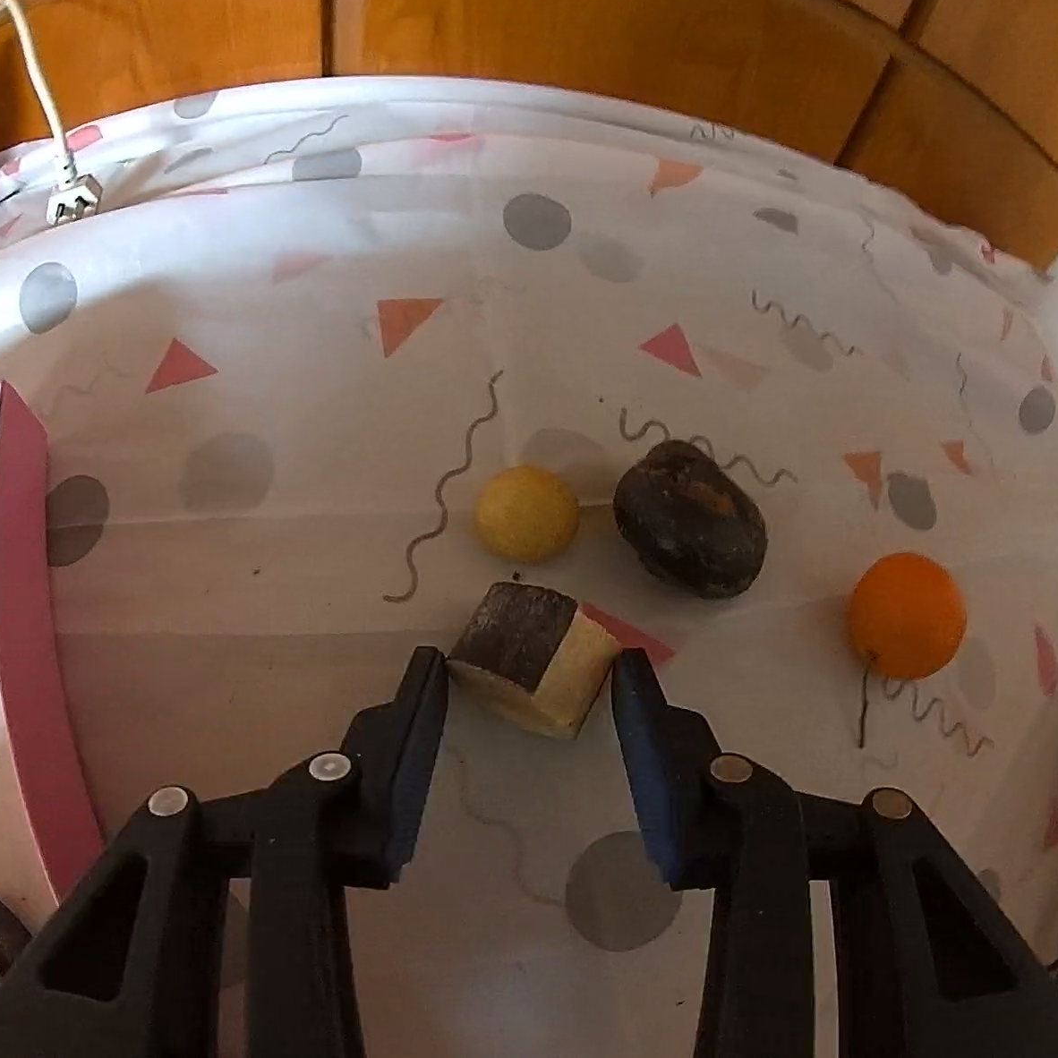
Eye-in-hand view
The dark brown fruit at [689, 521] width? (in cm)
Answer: Approximately 4.5 centimetres.
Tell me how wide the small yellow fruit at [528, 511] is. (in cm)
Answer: Approximately 2.7 centimetres.
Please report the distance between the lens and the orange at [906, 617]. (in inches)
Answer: Approximately 5.1 inches.
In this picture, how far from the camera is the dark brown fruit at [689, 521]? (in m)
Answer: Approximately 0.134 metres.
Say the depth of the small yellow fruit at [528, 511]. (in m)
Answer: Approximately 0.135 metres.
